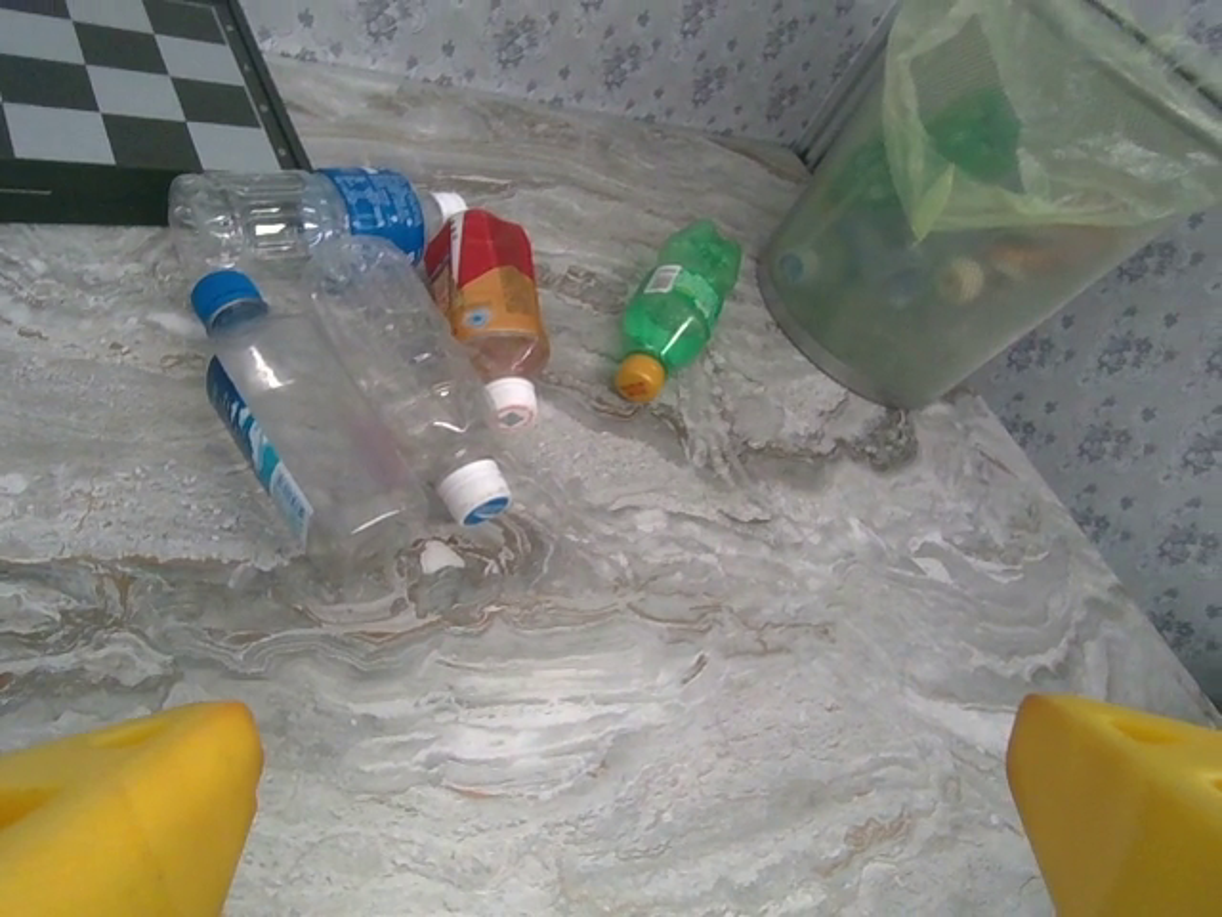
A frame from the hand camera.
Compared with the blue cap @ (222,287), the green bottle @ (673,314) sits to the right in the photo.
toward the green bottle @ (673,314), the camera-relative depth direction for the blue-labelled bottle @ (319,449): farther
In this photo, the way the green bottle @ (673,314) must go, left or right, to reach the blue-labelled bottle @ (319,449) is left.
In image terms, the vertical direction the blue cap @ (222,287) must move to reach the blue-labelled bottle @ (319,449) is down.
